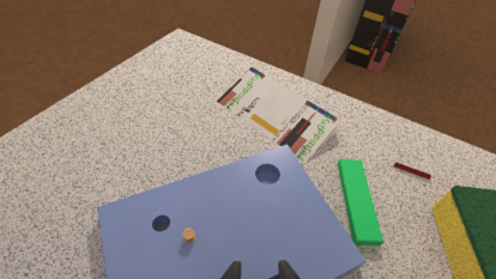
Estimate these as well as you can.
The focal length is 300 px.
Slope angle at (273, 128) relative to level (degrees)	18 deg
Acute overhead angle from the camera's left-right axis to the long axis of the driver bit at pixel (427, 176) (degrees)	25 deg
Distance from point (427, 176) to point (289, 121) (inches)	5.0 in
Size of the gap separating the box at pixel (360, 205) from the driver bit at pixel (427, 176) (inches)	1.2 in
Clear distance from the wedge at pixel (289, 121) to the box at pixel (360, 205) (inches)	0.8 in
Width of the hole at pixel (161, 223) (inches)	0.5 in
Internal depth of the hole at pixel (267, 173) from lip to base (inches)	0.4 in
